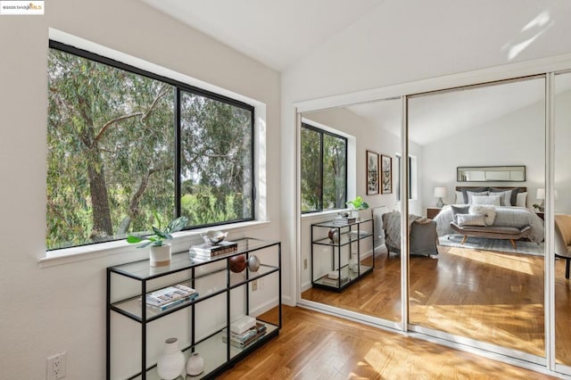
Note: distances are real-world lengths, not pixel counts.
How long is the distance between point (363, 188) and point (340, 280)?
0.95 metres

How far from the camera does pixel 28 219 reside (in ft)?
4.89

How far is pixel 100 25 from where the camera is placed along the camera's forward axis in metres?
1.76

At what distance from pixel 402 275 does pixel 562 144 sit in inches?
57.2

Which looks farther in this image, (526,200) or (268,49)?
(268,49)

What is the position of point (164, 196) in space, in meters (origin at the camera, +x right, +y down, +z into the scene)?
(-0.89, 0.05, 2.25)

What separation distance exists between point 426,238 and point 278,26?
2.17 m

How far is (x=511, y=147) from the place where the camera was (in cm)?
223

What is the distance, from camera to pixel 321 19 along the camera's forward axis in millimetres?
2629

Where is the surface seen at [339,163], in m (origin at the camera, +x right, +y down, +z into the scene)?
(0.53, -0.26, 2.99)

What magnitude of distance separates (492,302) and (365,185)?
133 centimetres

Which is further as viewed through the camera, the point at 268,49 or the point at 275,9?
the point at 268,49

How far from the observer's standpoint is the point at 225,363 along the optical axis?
6.76 feet

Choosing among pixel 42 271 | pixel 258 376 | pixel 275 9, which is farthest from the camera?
pixel 275 9

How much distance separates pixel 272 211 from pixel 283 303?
98cm

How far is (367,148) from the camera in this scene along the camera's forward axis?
2840 millimetres

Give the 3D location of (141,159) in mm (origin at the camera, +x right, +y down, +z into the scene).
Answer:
(-995, -213, 2115)

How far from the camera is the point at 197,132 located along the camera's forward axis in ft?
8.15

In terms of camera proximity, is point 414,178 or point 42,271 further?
point 414,178

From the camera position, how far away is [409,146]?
2.61 m

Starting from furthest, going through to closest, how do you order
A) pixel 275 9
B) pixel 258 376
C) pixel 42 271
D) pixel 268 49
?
pixel 268 49
pixel 275 9
pixel 258 376
pixel 42 271

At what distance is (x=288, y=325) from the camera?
8.94ft

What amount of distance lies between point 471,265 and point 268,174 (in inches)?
75.6
